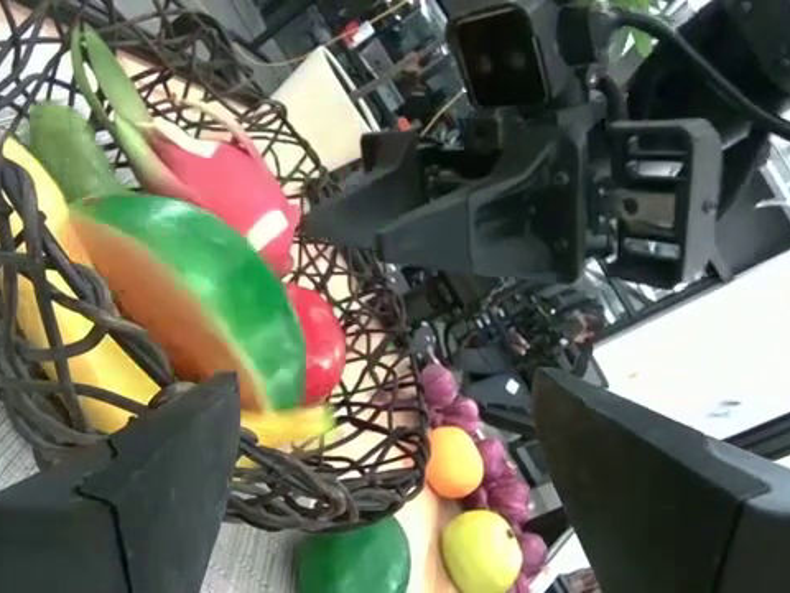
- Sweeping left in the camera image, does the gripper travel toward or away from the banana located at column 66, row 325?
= toward
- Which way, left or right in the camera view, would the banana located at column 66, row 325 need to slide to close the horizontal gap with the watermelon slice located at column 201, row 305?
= right
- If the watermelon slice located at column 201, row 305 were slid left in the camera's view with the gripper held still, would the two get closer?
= no
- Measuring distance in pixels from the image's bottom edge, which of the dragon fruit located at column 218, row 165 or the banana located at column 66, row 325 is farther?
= the dragon fruit
